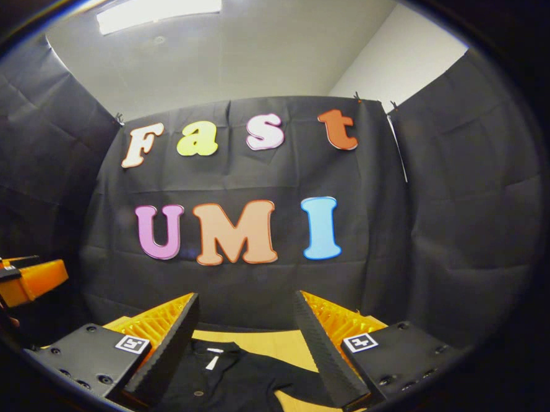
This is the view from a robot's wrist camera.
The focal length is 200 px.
If I'm looking through this camera, how far away is the spot at pixel (x=403, y=215)? Tell me briefly.
Approximately 87.5 cm.
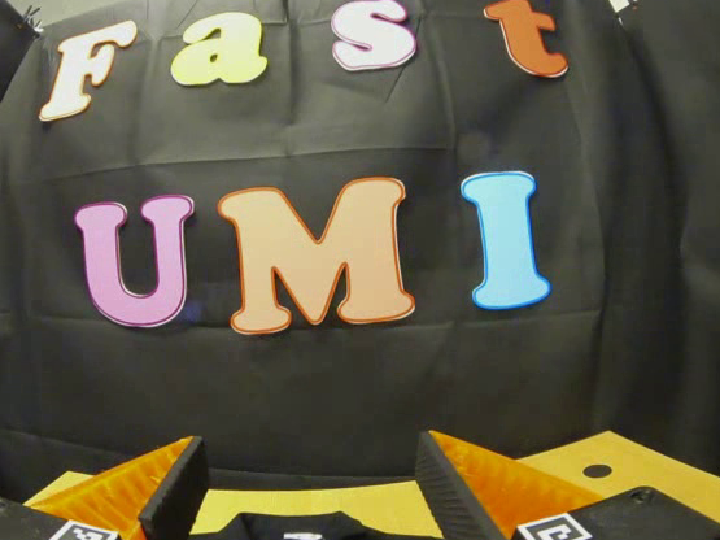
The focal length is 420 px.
If I'm looking through this camera, how far away is the spot at pixel (x=546, y=374)? Tell me briefly.
Approximately 70.2 cm.
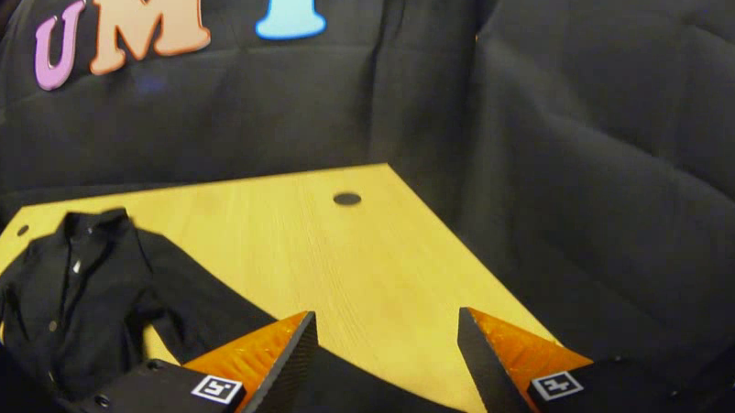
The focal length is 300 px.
If I'm looking through this camera, how far away is the spot at pixel (x=367, y=363)? Tell me briefly.
Approximately 25.3 cm.
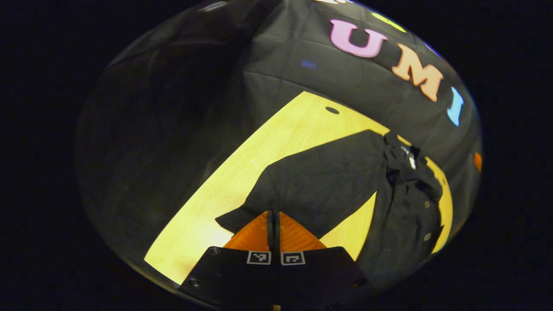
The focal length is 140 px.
If I'm looking through this camera, how far away is the spot at pixel (x=208, y=154)? Tell me briefly.
Approximately 64.4 cm.
